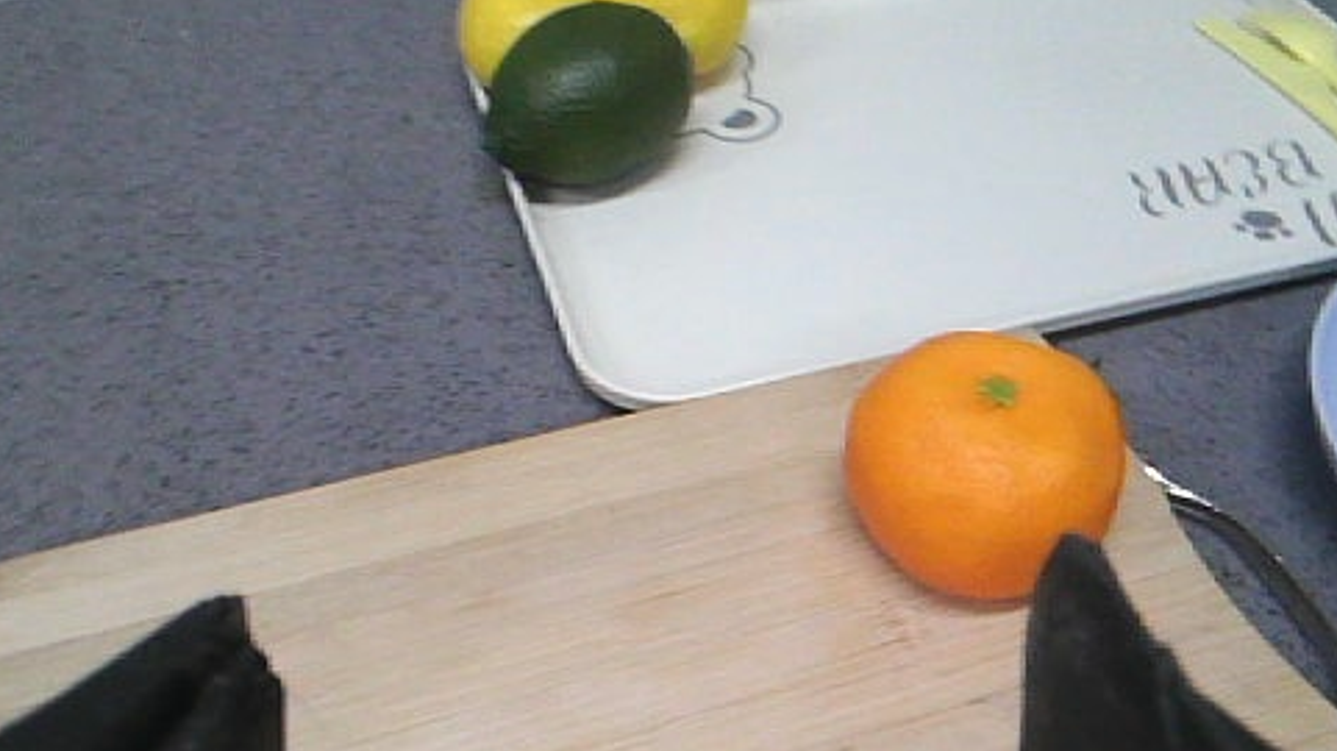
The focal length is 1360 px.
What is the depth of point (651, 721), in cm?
34.6
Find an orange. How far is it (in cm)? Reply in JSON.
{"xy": [988, 438], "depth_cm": 34.7}
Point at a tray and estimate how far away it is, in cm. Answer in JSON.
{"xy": [999, 137], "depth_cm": 56.3}
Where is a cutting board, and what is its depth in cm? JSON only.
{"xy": [640, 749], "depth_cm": 34.1}
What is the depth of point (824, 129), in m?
0.569
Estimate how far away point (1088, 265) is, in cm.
50.1
